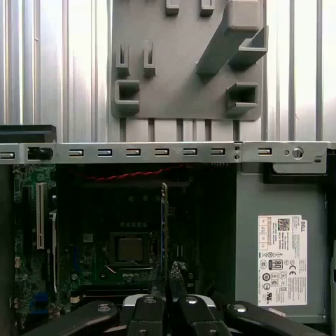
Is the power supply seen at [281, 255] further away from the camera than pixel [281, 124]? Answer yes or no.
no
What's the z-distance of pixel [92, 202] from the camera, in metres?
From the look of it, pixel [92, 202] is 0.364 metres from the camera.
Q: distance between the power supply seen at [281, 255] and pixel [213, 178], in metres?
In the real scene, the power supply seen at [281, 255] and pixel [213, 178] are separated by 0.107 metres, point to point.
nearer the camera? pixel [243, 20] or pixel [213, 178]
Of pixel [243, 20] and pixel [213, 178], the one in front from the camera's view is pixel [243, 20].
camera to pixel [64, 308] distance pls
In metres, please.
The distance from the camera to pixel [64, 308] is 0.359 metres.
